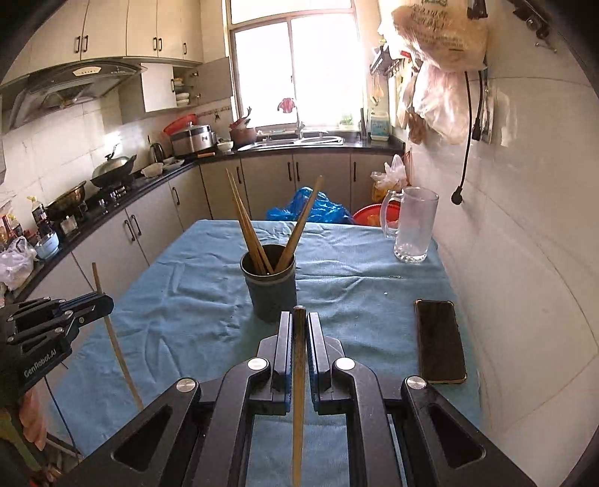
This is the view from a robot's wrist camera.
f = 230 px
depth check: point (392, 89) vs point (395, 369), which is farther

point (392, 89)

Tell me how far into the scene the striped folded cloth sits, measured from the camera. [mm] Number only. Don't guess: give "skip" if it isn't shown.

skip

